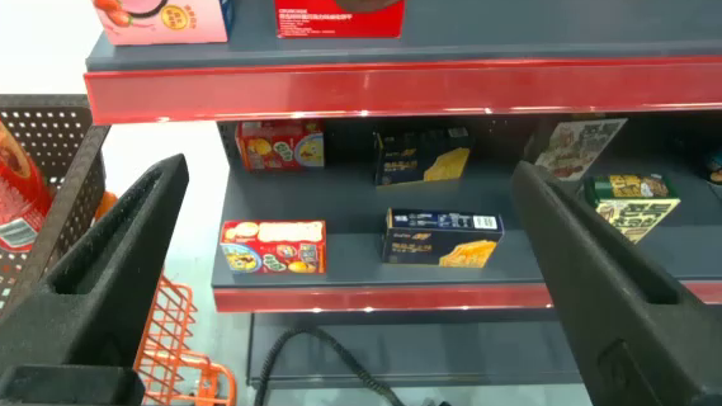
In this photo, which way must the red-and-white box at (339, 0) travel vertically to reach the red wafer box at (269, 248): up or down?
Down.
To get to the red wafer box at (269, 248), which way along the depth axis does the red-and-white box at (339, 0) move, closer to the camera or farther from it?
Farther.
